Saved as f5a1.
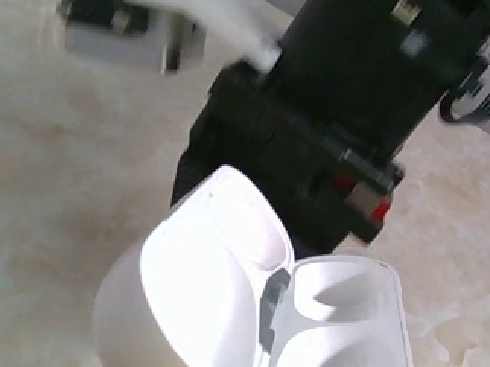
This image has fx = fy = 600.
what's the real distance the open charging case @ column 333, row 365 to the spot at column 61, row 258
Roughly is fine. ~0.27 m
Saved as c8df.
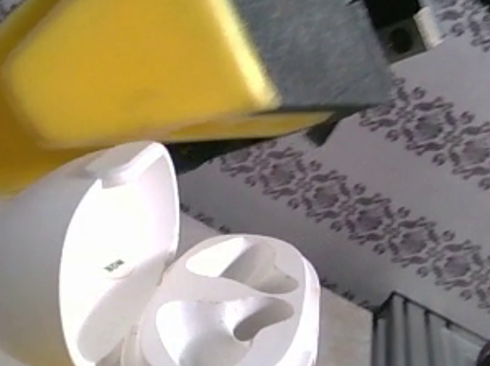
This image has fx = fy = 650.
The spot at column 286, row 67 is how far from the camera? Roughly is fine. ~0.11 m
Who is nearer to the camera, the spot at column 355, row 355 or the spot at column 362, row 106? The spot at column 362, row 106
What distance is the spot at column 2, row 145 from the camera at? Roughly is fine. ~0.14 m
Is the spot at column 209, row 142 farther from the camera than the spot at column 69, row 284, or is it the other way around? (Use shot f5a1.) The spot at column 69, row 284
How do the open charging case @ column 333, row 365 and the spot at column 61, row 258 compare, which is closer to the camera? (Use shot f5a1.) The open charging case @ column 333, row 365
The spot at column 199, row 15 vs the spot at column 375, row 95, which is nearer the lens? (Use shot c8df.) The spot at column 199, row 15
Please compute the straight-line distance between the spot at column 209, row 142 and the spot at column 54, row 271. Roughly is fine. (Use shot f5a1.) ~0.16 m
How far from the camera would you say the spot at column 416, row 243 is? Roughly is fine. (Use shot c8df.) ~0.79 m
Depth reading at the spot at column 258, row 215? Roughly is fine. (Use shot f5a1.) ~0.11 m
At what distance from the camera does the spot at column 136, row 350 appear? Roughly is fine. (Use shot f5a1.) ~0.06 m
